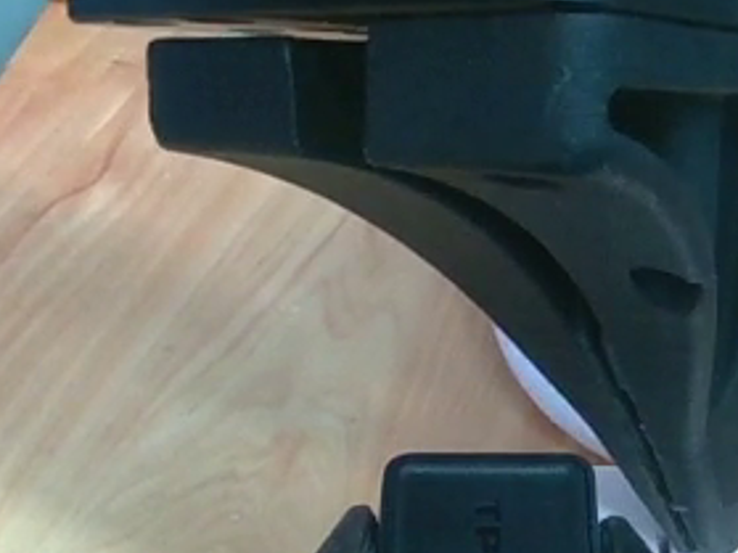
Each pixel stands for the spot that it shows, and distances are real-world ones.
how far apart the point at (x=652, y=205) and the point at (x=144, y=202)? approx. 20cm
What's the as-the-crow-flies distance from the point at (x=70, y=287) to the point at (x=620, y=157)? approx. 19cm
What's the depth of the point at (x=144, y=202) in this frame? approx. 28cm
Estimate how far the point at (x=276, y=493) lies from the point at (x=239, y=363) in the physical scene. approx. 3cm
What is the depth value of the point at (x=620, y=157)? approx. 9cm
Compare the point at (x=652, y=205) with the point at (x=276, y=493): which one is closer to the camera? the point at (x=652, y=205)
